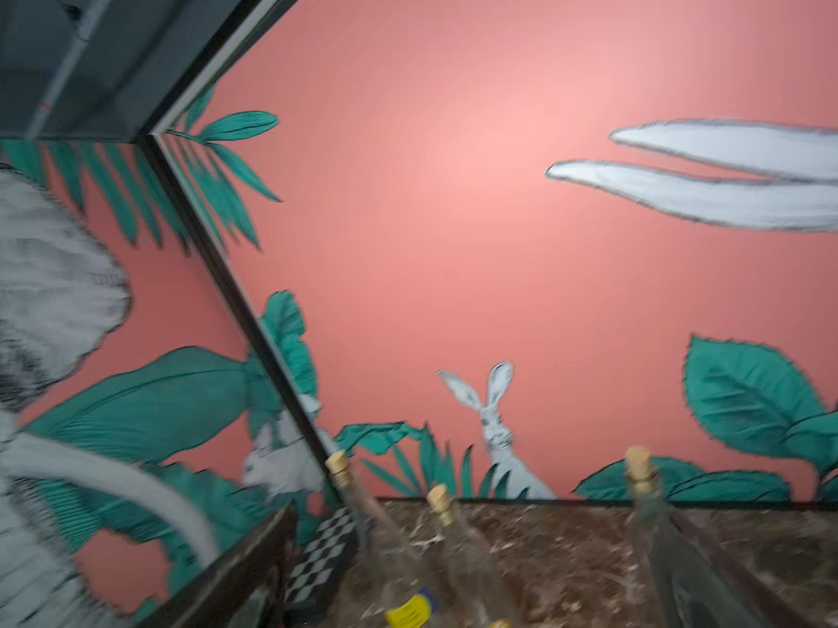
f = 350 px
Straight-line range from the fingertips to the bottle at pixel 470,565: 37 cm.
